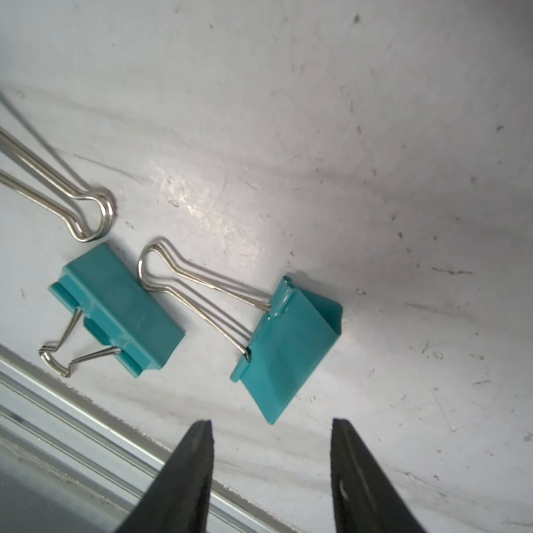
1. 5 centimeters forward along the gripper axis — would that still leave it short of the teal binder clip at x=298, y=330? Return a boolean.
false
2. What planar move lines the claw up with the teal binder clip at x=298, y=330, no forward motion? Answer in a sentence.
Centering the claw on the teal binder clip at x=298, y=330 means moving it 0.9 centimeters right and 2.1 centimeters up.
